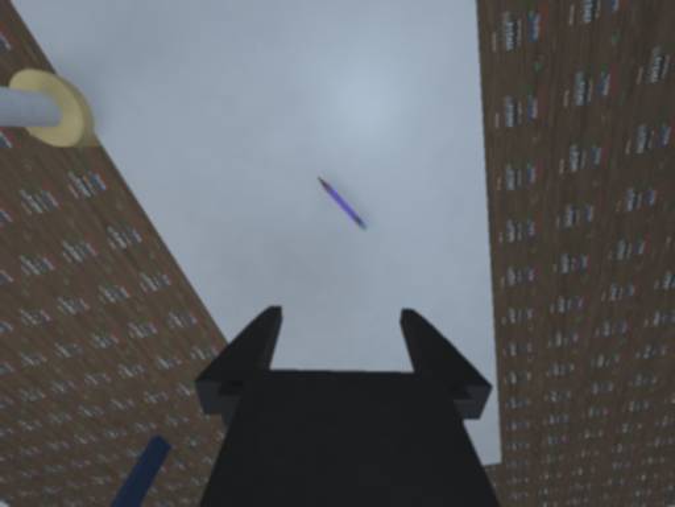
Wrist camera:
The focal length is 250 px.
The pencil seen at (343, 205) appears at a camera distance of 39.7 cm.
The point at (36, 270) appears at a camera distance of 152.8 cm.
The point at (435, 104) appears at a camera distance of 34.8 cm.
The point at (584, 248) appears at a camera distance of 147.2 cm.
The point at (327, 161) appears at a camera distance of 37.8 cm.
The point at (143, 341) appears at a camera distance of 176.6 cm.
The segment joining the pencil seen at (343, 205) and the point at (435, 104) has a length of 18.8 cm.
Along the camera's viewing axis, the point at (431, 217) is 41.4 cm out.
